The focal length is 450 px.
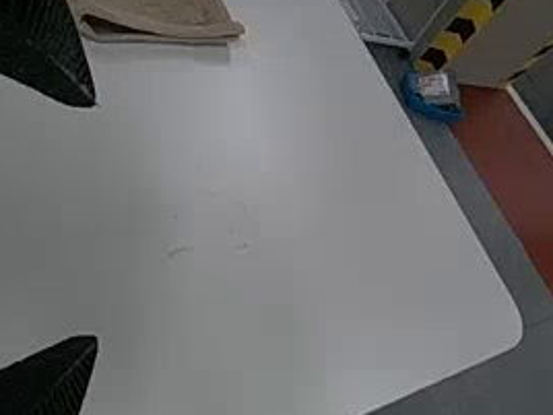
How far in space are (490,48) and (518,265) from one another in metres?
1.196

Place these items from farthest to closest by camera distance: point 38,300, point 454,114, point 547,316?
1. point 454,114
2. point 547,316
3. point 38,300

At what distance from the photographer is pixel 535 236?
2.098m

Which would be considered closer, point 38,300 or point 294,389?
point 38,300

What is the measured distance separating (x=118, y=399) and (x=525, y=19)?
2.640 metres

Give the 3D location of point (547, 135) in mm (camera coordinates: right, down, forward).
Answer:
(1692, -451, 2796)

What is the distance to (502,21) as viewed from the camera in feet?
7.292

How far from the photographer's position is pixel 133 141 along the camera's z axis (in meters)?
0.341

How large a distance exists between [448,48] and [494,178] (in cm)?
70.1

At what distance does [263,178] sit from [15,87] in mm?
195

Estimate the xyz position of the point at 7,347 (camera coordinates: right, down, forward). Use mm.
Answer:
(-144, 75, 235)

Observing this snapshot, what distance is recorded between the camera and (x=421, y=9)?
2.353 m

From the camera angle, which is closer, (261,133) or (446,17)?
(261,133)

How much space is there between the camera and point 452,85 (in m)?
2.196

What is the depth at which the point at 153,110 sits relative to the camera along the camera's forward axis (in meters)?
0.366

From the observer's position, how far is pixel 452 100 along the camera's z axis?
215.6cm

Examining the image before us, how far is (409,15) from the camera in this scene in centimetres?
240.9

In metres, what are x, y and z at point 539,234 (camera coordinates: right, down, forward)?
(1.253, 0.128, 2.124)

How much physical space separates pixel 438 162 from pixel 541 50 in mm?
1175

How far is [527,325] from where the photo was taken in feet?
5.645

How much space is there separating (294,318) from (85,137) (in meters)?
0.200

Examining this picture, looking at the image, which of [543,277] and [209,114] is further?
[543,277]

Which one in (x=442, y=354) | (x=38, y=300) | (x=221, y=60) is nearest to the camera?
(x=38, y=300)
